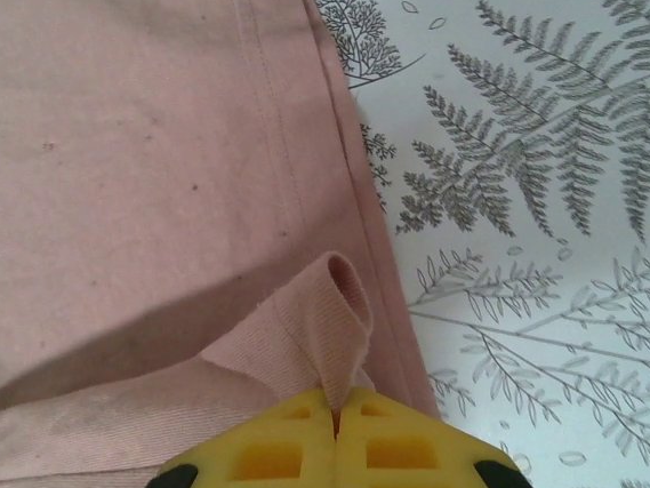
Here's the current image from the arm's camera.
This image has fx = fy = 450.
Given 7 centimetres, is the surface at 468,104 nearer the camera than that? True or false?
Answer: false
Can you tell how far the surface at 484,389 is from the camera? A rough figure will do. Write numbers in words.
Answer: fifteen centimetres
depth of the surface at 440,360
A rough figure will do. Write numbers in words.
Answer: fifteen centimetres
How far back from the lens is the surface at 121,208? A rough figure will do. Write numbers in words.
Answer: seventeen centimetres
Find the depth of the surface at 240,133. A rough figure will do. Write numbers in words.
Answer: seventeen centimetres
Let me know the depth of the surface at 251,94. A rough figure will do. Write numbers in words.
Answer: seventeen centimetres
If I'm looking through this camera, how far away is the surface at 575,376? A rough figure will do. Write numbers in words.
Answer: fifteen centimetres
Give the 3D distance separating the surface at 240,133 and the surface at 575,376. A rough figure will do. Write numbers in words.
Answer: fifteen centimetres
